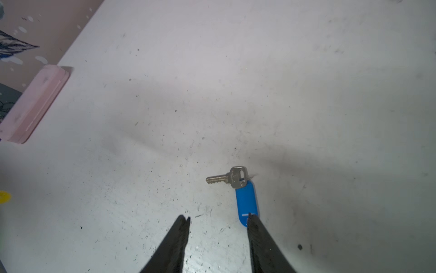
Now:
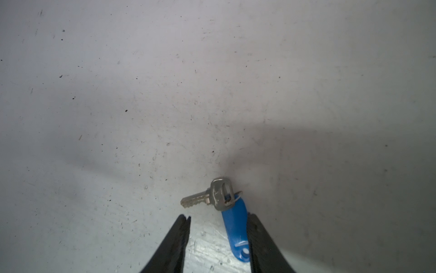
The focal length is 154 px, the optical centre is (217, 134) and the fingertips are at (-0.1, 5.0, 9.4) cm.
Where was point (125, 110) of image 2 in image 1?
[175, 110]
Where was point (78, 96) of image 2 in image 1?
[141, 95]
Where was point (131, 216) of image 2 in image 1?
[165, 184]
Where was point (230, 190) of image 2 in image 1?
[244, 175]
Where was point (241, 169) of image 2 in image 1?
[253, 163]
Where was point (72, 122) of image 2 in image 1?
[132, 112]
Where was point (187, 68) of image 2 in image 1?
[225, 90]
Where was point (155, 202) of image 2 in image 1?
[186, 177]
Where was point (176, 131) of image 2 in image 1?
[211, 130]
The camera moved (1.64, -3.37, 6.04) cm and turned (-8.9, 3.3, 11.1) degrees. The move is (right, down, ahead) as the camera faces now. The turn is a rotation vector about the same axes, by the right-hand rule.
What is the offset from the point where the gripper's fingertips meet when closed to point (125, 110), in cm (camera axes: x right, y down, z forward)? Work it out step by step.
Same point in image 1: (175, 110)
Lens distortion: small
Corrected for the turn = (175, 110) rotated by (8.9, -3.3, -11.1) degrees = (157, 94)
Parallax in x = 157 - 125 = 32 px
Pixels from centre = 157 - 217 = -60 px
Depth = (focal length * move right - pixels from centre * move ahead) / parallax = (154 * 1.64 - (-60) * 6.04) / 32 = (252.56 - (-362.4)) / 32 = 614.96 / 32 = 19.2 cm
Right of the camera: about -11.5 cm
Down from the camera: about -2.8 cm
From the fingertips = (right, down, depth) - fingertips = (-11.5, -2.8, 19.2) - (-0.1, 5.0, 9.4) = (-11.4, -7.8, 9.8) cm
Between the fingers? no
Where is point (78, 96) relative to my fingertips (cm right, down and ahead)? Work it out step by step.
Same point in image 1: (141, 95)
Lens distortion: small
Corrected for the turn = (141, 95) rotated by (8.9, -3.3, -11.1) degrees = (117, 85)
Parallax in x = 117 - 78 = 39 px
Pixels from centre = 117 - 217 = -100 px
Depth = (focal length * move right - pixels from centre * move ahead) / parallax = (154 * 1.64 - (-100) * 6.04) / 39 = (252.56 - (-604)) / 39 = 856.56 / 39 = 22.0 cm
Right of the camera: about -19.9 cm
Down from the camera: about -5.0 cm
From the fingertips = (right, down, depth) - fingertips = (-19.9, -5.0, 22.0) - (-0.1, 5.0, 9.4) = (-19.8, -10.0, 12.6) cm
Between the fingers? no
